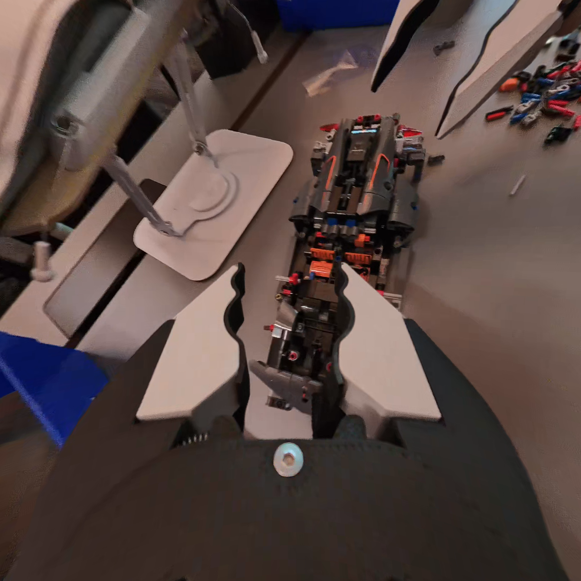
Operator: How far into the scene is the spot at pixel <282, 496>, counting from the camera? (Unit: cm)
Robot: 4.4 cm.
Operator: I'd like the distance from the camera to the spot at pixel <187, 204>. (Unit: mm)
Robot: 345 mm.
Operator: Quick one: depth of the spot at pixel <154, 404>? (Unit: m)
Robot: 0.063 m.
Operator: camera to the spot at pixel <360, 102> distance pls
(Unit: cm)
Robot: 32.9 cm.
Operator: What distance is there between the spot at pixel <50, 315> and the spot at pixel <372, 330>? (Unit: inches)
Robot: 18.3 in.
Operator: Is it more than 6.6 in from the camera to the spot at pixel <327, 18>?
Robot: Yes.
